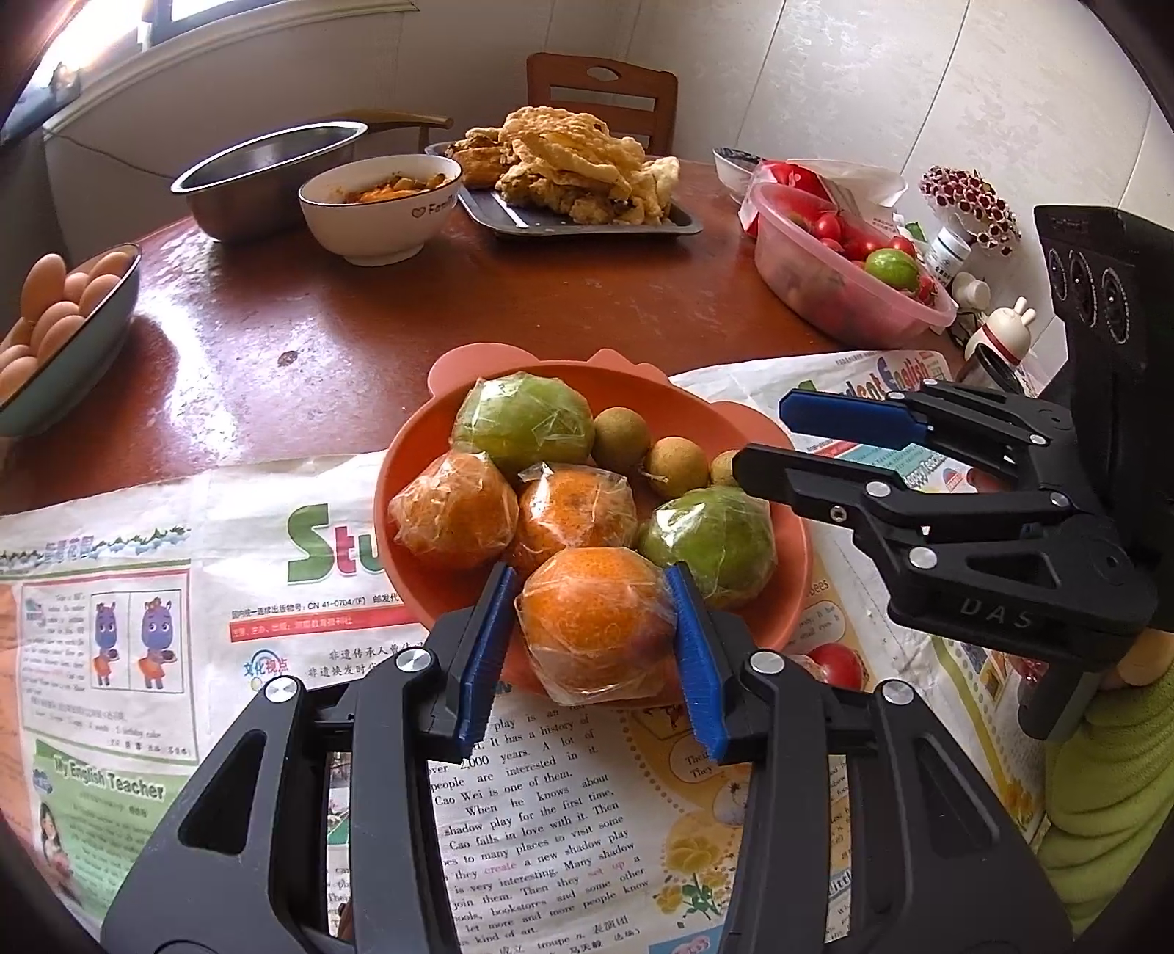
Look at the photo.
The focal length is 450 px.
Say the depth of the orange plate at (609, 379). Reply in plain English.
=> The orange plate at (609, 379) is at a depth of 19.4 cm.
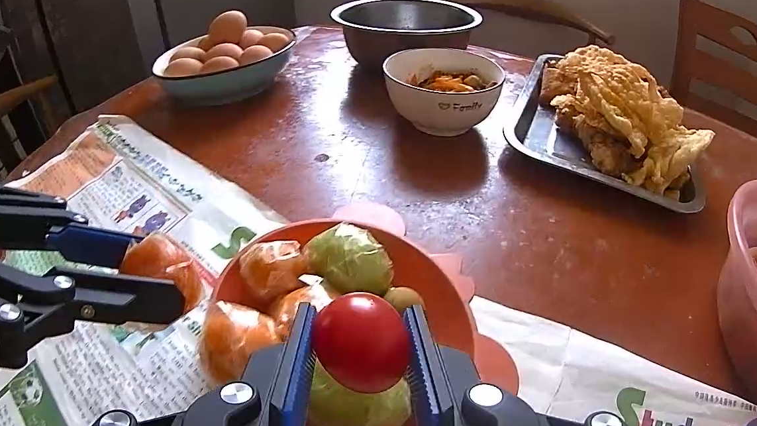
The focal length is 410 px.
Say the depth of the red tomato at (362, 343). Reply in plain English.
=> The red tomato at (362, 343) is at a depth of 10.4 cm.
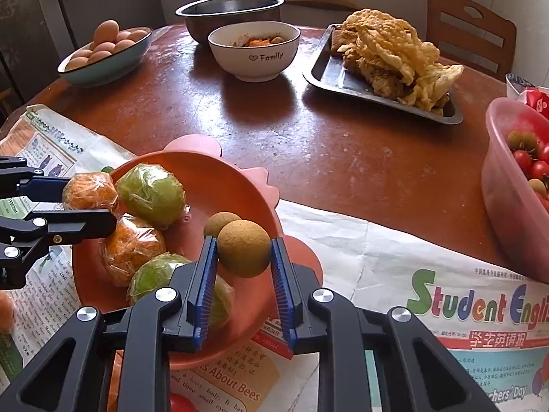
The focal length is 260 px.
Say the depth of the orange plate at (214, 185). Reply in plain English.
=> The orange plate at (214, 185) is at a depth of 19.1 cm.
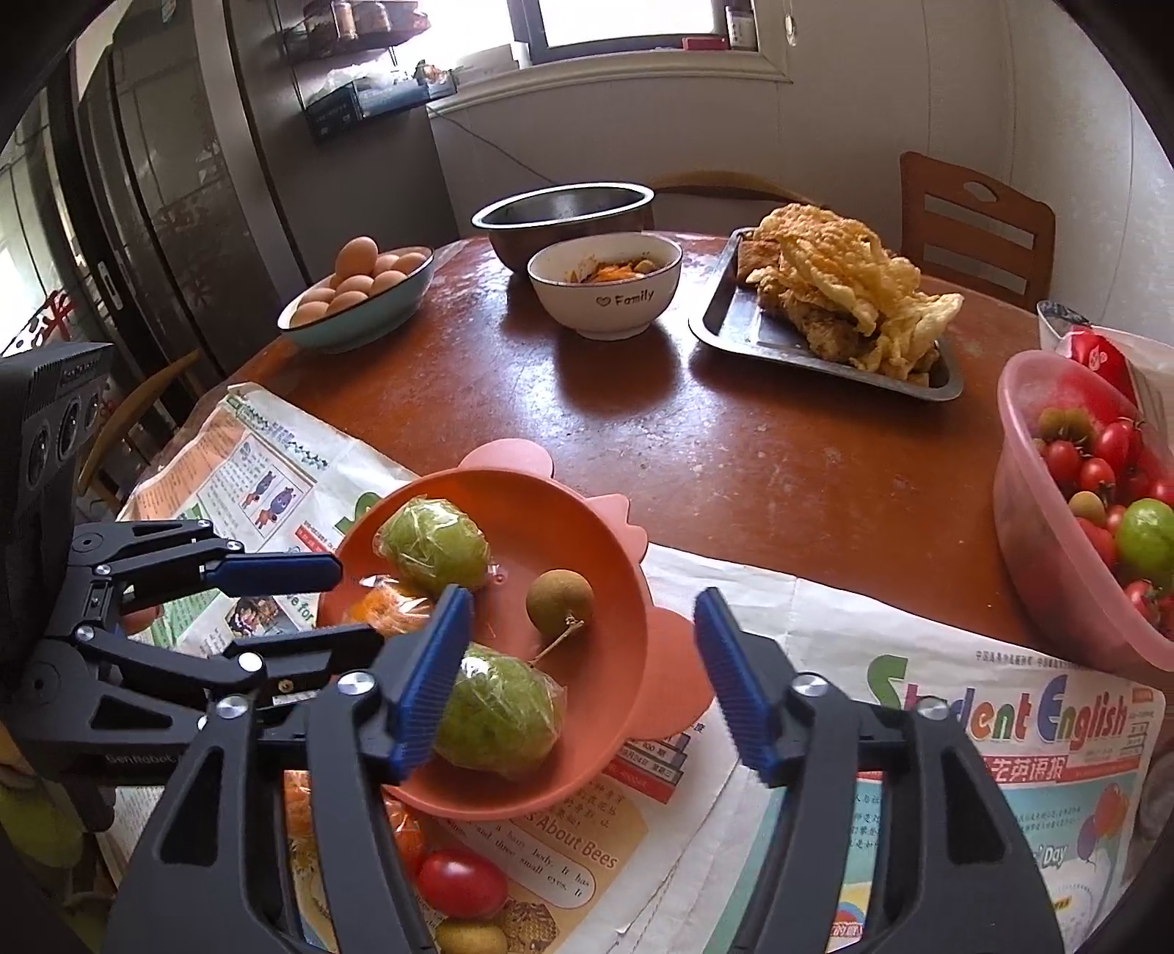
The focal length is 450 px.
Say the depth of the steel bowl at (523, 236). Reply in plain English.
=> The steel bowl at (523, 236) is at a depth of 36.2 cm.
